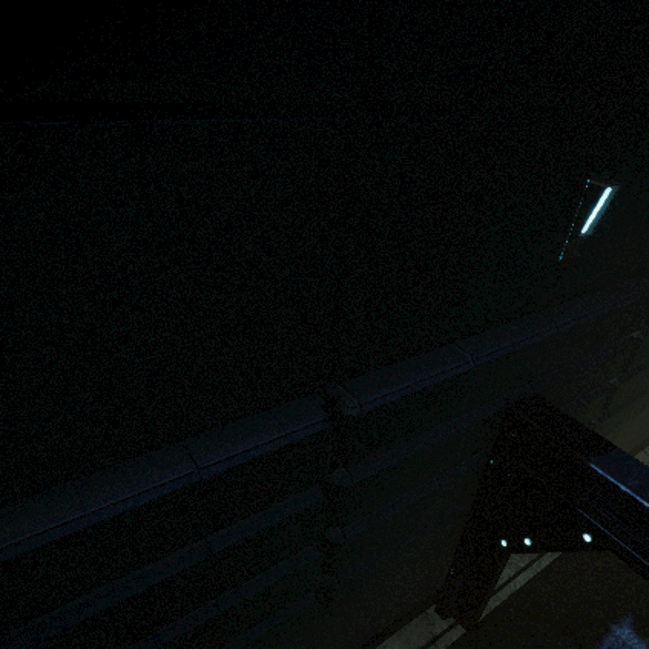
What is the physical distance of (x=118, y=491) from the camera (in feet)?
11.0

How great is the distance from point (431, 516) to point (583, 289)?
3.57 meters

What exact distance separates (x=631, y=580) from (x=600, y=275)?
7045 millimetres

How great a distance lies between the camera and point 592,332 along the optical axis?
6427 mm

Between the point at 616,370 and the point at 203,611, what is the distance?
712 cm

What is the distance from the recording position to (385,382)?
4.59 metres

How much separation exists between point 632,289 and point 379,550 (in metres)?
5.13

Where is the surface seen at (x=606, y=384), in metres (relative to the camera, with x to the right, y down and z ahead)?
(4.90, 1.06, 8.07)

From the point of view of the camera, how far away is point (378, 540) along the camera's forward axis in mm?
5731

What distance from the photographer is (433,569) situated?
8.00 meters

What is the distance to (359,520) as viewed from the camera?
5.41 metres

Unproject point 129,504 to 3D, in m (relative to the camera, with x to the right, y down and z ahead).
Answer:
(-1.32, 1.25, 3.34)

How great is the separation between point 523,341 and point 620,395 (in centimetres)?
455

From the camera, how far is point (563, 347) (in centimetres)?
613

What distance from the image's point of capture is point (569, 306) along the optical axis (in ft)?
20.5

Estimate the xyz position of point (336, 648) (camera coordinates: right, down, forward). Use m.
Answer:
(0.20, 5.17, 7.20)

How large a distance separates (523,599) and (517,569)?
2.09 ft

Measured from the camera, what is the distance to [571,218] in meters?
5.19
